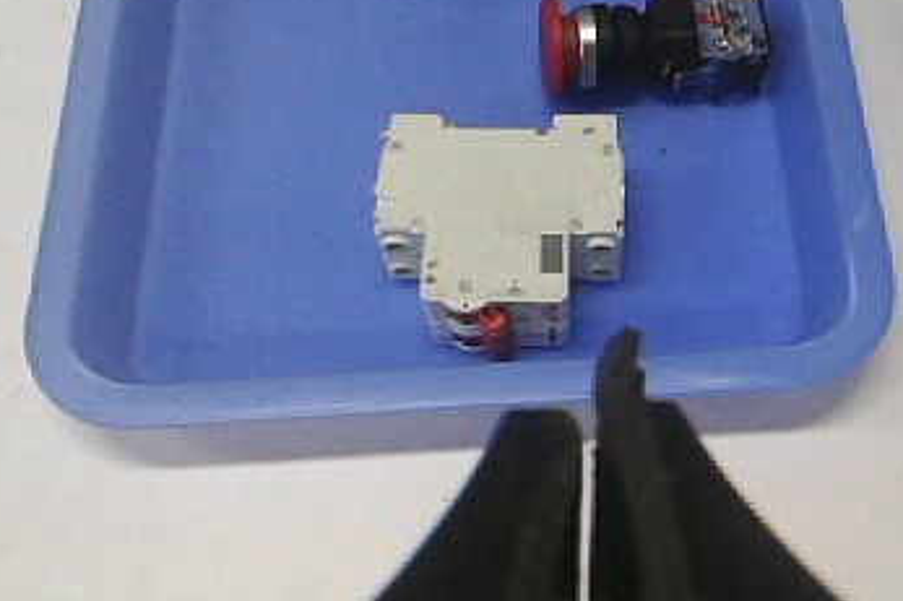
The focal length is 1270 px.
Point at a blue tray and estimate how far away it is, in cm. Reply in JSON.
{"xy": [209, 284], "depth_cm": 41.7}
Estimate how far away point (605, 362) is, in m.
0.129
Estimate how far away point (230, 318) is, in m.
0.411
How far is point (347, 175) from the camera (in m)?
0.437
